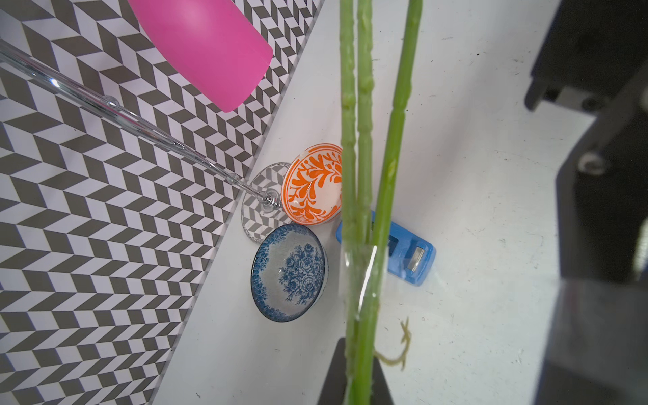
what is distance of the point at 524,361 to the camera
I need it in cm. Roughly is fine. 22 centimetres
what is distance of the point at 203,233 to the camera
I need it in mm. 455 millimetres
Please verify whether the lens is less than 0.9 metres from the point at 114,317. yes
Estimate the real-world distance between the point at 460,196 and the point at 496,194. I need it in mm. 37 millimetres
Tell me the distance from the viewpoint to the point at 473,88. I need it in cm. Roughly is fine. 31 centimetres
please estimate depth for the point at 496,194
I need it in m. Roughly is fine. 0.27 metres
